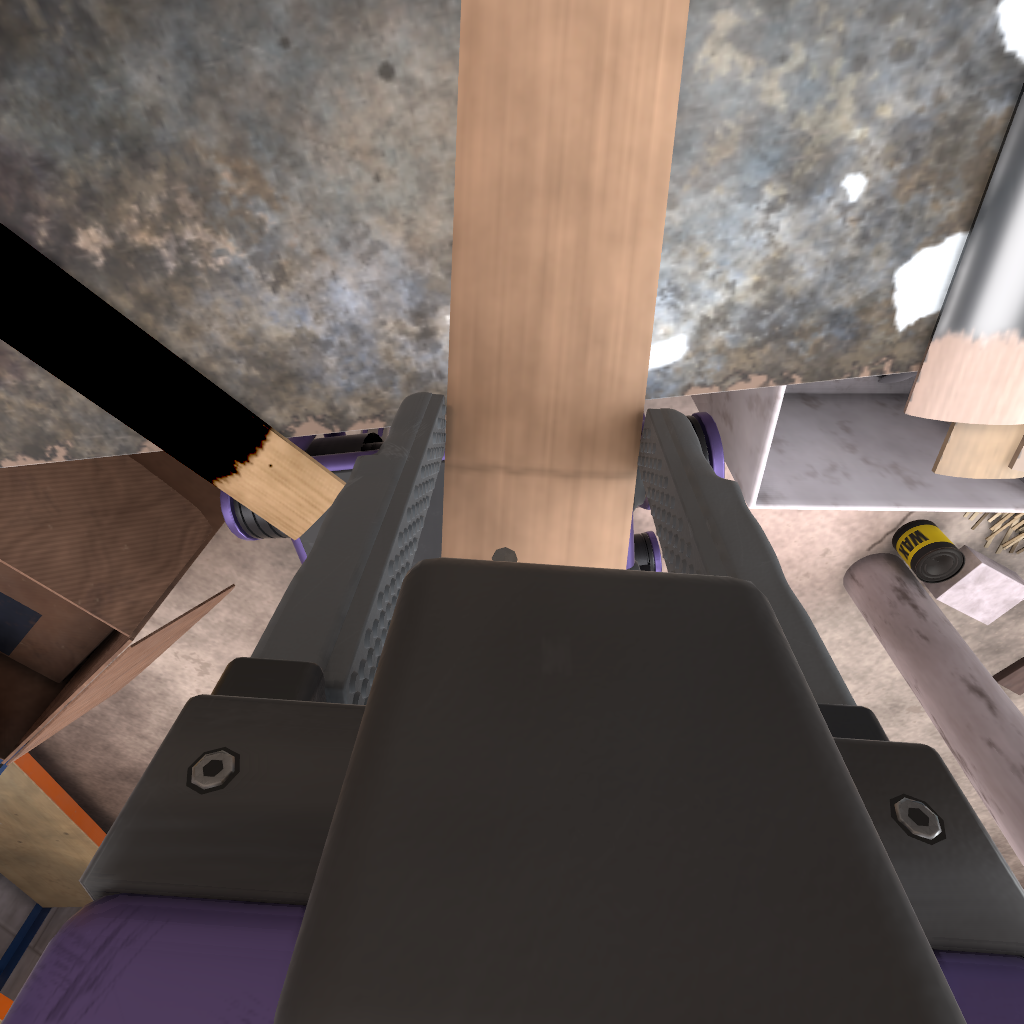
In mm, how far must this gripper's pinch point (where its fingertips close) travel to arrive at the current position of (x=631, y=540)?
401

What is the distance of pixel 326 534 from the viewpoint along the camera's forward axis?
10.6 cm

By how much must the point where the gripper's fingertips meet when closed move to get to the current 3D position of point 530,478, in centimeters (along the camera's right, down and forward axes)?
(-0.4, 1.4, -0.5)

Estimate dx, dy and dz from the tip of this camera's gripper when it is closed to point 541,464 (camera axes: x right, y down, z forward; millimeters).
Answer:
(-1, 11, -6)

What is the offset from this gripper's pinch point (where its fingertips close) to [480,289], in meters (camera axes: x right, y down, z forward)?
(-0.017, -0.034, -0.014)

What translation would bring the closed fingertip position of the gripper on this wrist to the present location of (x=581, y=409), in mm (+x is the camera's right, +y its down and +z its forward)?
(10, -4, -9)

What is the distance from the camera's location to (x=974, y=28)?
217mm

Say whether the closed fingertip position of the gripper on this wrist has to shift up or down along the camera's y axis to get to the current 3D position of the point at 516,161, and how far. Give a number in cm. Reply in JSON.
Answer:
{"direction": "up", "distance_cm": 6.2}

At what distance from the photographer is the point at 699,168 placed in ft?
0.81

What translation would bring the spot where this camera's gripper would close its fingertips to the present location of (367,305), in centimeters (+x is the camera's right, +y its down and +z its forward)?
(-7.7, -7.5, 11.6)

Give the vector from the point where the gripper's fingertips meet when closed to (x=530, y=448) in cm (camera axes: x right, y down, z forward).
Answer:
(-0.4, 0.6, -0.7)

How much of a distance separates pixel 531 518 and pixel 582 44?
11.4 cm

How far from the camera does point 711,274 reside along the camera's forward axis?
268mm

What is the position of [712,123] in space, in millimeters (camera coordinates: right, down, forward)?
(80, -154, 237)

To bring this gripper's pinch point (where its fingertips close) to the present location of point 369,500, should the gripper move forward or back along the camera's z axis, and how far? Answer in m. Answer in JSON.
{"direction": "back", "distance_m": 0.052}

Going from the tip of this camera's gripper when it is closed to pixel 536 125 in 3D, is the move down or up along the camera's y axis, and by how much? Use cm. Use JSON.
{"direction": "up", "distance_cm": 6.9}

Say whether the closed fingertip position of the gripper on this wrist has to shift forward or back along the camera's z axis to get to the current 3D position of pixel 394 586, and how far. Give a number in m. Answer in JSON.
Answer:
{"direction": "back", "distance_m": 0.061}

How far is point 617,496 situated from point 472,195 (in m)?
0.09

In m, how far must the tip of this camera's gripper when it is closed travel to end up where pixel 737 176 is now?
0.16

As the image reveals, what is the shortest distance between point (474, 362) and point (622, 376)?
0.129ft
